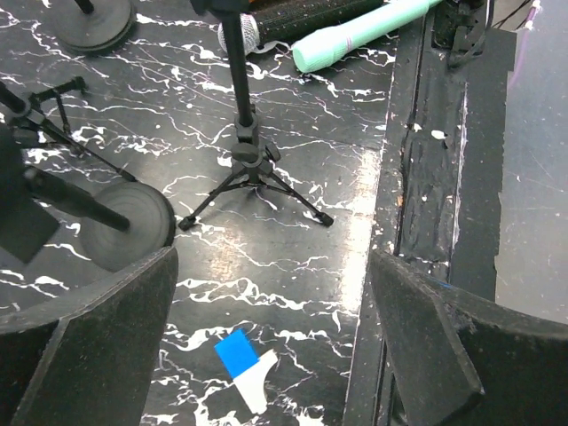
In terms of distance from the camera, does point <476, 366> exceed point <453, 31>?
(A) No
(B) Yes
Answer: A
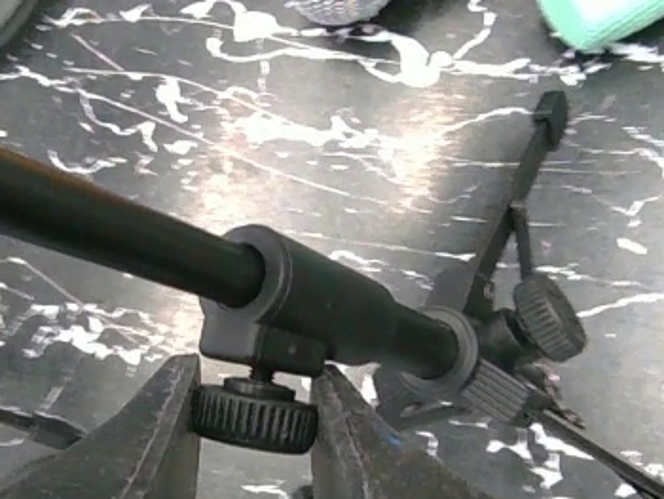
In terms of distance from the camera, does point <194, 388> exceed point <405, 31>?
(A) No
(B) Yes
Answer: A
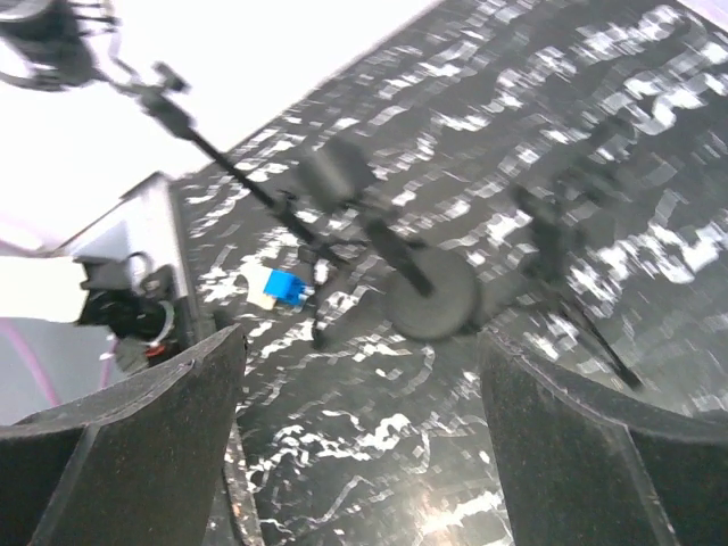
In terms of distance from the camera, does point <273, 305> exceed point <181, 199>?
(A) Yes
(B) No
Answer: B
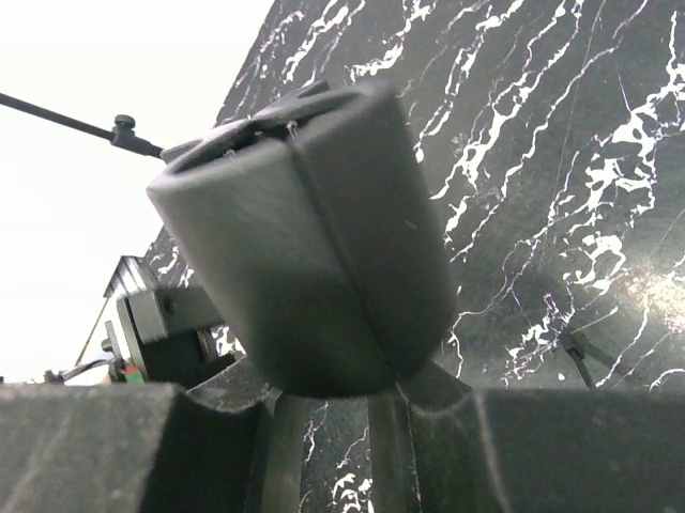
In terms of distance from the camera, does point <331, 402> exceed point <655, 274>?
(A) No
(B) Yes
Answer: B
